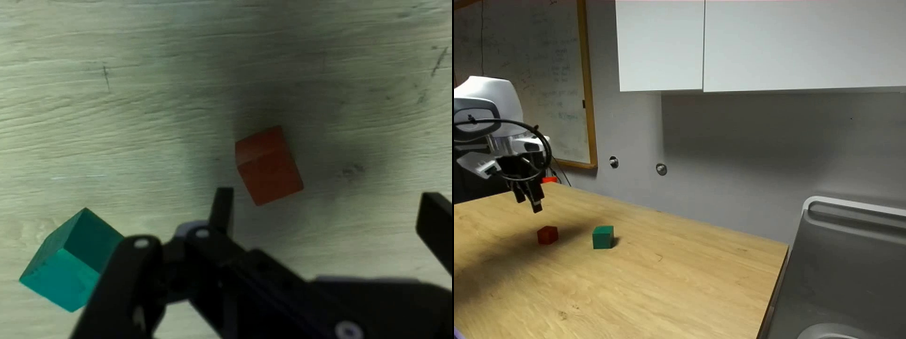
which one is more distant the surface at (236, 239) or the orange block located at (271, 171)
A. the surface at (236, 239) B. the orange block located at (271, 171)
A. the surface at (236, 239)
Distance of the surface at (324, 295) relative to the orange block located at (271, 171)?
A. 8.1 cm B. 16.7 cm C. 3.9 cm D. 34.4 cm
B. 16.7 cm
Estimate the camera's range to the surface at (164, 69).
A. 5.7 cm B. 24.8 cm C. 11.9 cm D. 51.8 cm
B. 24.8 cm
